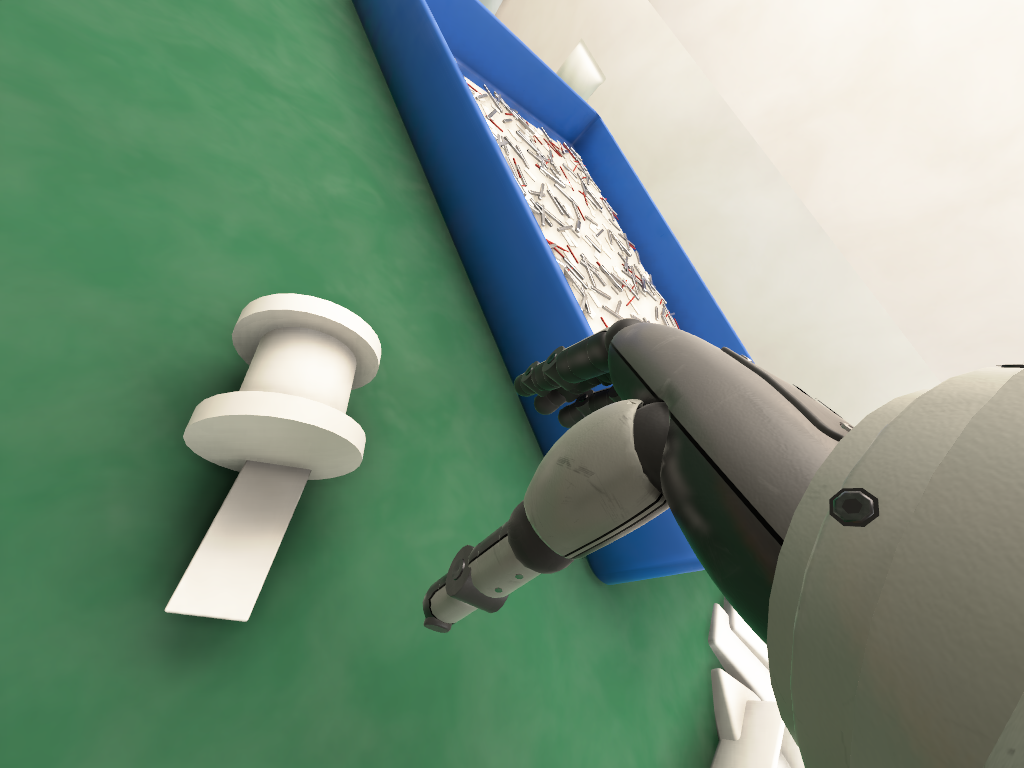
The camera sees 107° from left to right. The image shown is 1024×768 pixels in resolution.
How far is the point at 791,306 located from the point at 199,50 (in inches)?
50.29

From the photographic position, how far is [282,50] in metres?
0.347

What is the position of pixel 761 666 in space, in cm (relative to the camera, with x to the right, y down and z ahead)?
(24.1, 27.3, 36.5)

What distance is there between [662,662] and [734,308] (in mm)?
1113

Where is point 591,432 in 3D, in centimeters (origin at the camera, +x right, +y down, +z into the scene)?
(1.7, 1.0, 7.9)

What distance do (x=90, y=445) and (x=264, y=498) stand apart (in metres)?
0.066

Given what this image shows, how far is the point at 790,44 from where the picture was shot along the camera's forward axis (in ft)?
4.596

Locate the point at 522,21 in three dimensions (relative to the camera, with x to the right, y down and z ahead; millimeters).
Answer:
(45, -1556, 1622)

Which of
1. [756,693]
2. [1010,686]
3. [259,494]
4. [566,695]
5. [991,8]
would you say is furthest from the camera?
[991,8]

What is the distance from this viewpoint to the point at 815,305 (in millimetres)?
1022

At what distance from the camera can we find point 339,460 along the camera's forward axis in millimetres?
171

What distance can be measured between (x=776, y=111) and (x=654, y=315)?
1.437 m

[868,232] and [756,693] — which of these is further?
[868,232]

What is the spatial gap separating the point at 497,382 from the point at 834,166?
1.716m

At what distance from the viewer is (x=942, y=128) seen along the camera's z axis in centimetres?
116.7

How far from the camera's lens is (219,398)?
5.47 inches

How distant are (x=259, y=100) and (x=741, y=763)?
2.015 ft

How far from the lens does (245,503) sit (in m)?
0.157

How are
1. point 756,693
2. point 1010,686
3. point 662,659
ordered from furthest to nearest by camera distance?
point 756,693 > point 662,659 > point 1010,686

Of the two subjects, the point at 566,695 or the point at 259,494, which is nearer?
the point at 259,494

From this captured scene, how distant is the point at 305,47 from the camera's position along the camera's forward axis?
0.373 meters

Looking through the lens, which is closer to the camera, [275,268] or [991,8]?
[275,268]

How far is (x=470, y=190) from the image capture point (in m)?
0.357
